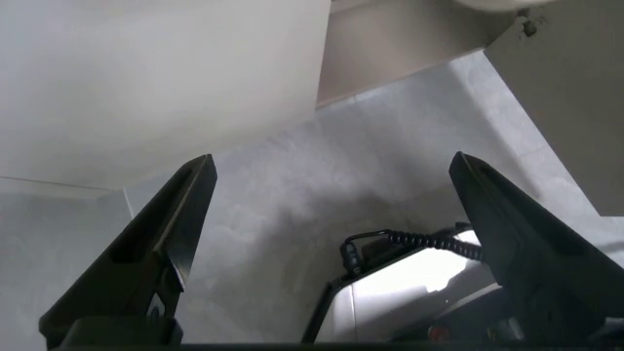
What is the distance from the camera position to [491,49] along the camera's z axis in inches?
24.93

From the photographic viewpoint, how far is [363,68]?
26.86 inches

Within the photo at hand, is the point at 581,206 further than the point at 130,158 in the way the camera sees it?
Yes

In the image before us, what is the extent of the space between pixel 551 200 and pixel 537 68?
33.1cm

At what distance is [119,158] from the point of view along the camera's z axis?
47.0 centimetres

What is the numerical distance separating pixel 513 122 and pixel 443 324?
1.761ft

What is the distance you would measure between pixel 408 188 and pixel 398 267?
0.30 meters

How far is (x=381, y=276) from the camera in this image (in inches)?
17.38

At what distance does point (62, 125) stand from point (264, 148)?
0.40 metres

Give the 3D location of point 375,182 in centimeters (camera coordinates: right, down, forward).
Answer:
(14.1, 0.6, 70.6)

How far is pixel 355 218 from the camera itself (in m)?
0.69

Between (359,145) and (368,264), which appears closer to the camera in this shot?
(368,264)

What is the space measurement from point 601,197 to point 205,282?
2.534ft

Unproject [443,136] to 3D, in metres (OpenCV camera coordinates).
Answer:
(0.302, -0.102, 0.732)

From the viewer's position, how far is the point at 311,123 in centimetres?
70.4

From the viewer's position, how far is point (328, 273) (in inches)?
26.64

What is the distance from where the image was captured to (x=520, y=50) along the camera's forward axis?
0.58m

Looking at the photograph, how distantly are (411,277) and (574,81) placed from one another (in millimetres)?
424

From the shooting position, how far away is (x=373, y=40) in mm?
668

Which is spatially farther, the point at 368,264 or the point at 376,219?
the point at 376,219

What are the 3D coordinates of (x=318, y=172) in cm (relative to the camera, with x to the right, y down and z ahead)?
(1.4, -1.8, 69.6)
